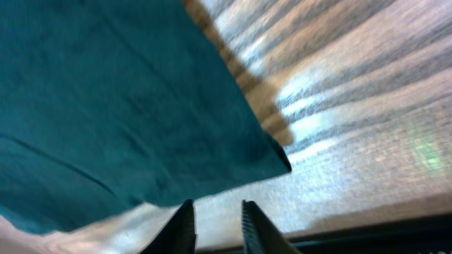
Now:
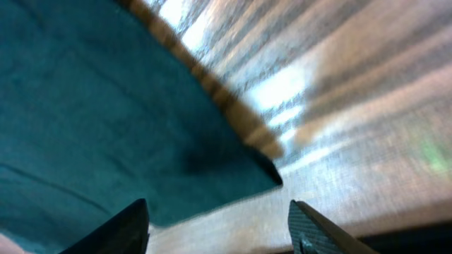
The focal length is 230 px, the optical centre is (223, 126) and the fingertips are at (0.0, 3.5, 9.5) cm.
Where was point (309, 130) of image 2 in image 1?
[322, 119]
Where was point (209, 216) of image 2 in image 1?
[211, 200]
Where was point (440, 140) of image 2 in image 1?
[442, 136]
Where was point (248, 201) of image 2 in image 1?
[253, 186]
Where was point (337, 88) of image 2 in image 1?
[354, 79]
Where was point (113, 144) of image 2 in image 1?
[130, 121]
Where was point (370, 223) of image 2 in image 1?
[365, 214]
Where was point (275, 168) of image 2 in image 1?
[285, 155]
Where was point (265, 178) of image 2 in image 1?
[278, 163]
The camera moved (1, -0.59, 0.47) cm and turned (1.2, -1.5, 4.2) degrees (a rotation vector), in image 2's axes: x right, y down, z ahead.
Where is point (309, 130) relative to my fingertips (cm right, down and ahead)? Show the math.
In image 1: (322, 119)
Lens distortion: small
With the camera's turn undone = (322, 119) rotated by (-1.2, 1.5, -4.2) degrees = (329, 116)
Disparity in x = 329 - 309 = 20 px
Pixels from centre = 329 - 223 = 106 px
Depth = (focal length · move right - pixels from centre · move ahead) / disparity = (230 · 1 - 106 · 0.47) / 20 = (230 - 49.82) / 20 = 180.18 / 20 = 9.0 cm
Right of the camera = (x - centre x) · depth / focal length = (309 - 223) · 9.0 / 230 = 3.4 cm
Down from the camera = (y - centre y) · depth / focal length = (130 - 126) · 9.0 / 230 = 0.2 cm
Offset = (right, down, depth) - fingertips = (3.4, 0.2, 9.0) - (0.0, 3.5, 9.5) = (3.4, -3.3, -0.5) cm
Between the fingers? no
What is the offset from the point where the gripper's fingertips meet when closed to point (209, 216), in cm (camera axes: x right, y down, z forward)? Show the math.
In image 1: (211, 200)
Lens distortion: small
With the camera's turn undone = (211, 200) rotated by (-1.2, 1.5, -4.2) degrees = (223, 206)
Disparity in x = 223 - 209 = 14 px
Pixels from centre = 223 - 223 = 0 px
Depth = (focal length · move right - pixels from centre · move ahead) / disparity = (230 · 1 - 0 · 0.47) / 14 = (230 - 0) / 14 = 230 / 14 = 16.4 cm
Right of the camera = (x - centre x) · depth / focal length = (209 - 223) · 16.4 / 230 = -1.0 cm
Down from the camera = (y - centre y) · depth / focal length = (216 - 126) · 16.4 / 230 = 6.4 cm
Offset = (right, down, depth) - fingertips = (-1.0, 6.4, 16.4) - (0.0, 3.5, 9.5) = (-1.0, 2.9, 6.9) cm
Between the fingers? no
